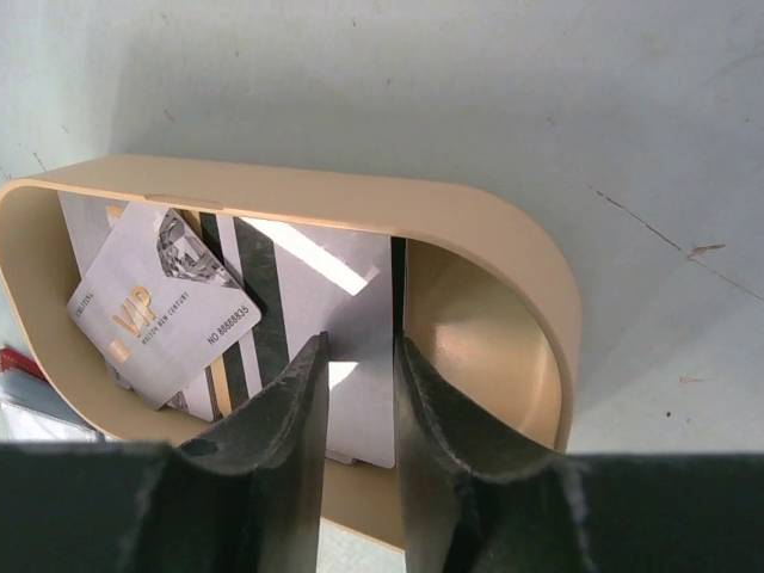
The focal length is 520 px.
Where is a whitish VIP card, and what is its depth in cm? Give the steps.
Position in the image: (160, 307)
Endpoints: (104, 243), (209, 363)
Size in the image = sqrt((209 - 104)^2 + (363 - 243)^2) = 159 px
True size: about 5.3 cm
Distance from the camera = focal length * true size / size in the image = 520 * 5.3 / 159 = 17.3 cm
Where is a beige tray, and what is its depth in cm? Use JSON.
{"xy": [491, 299], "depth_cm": 14.4}
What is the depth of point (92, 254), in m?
0.18
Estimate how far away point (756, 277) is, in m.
0.12
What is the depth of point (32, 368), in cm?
28.9
